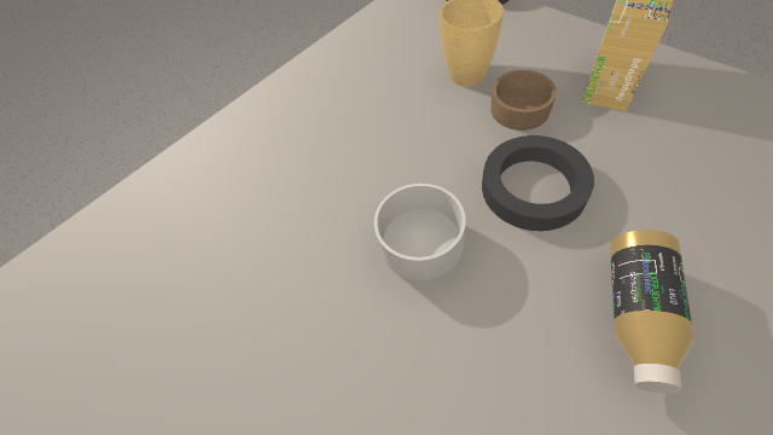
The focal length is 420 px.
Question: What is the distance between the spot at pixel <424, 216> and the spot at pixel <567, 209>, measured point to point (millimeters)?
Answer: Approximately 141 mm.

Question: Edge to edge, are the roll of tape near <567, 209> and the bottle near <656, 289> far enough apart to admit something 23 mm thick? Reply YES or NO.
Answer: YES.

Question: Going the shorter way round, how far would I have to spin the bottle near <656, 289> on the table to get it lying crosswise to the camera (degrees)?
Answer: Approximately 77°.

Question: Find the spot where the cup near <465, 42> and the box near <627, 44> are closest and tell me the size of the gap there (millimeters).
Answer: Approximately 112 mm.

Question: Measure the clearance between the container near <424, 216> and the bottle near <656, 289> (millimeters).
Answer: Approximately 131 mm.

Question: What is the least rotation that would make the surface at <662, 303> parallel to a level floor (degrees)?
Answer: Approximately 3°.

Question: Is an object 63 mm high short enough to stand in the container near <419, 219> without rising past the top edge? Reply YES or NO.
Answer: NO.

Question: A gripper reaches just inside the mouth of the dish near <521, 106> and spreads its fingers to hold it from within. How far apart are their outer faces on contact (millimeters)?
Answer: Approximately 64 mm.

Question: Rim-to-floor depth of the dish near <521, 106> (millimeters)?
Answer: Approximately 26 mm.

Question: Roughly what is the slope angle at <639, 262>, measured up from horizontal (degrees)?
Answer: Approximately 31°.

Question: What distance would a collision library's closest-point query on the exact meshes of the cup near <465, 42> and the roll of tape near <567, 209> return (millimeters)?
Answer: Approximately 116 mm.

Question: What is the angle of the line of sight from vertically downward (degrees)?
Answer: Approximately 34°.

